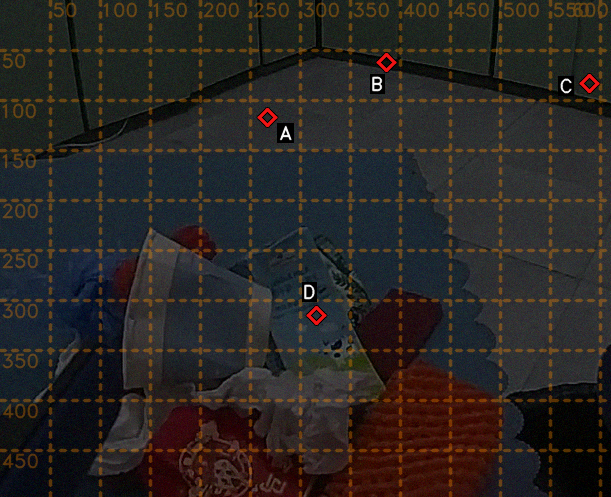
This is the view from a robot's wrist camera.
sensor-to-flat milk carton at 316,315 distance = 0.35 m.
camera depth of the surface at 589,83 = 2.04 m.
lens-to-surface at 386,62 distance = 2.61 m.
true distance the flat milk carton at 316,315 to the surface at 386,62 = 2.47 m.
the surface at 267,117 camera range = 2.13 m.
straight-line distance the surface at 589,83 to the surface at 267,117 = 1.28 m.
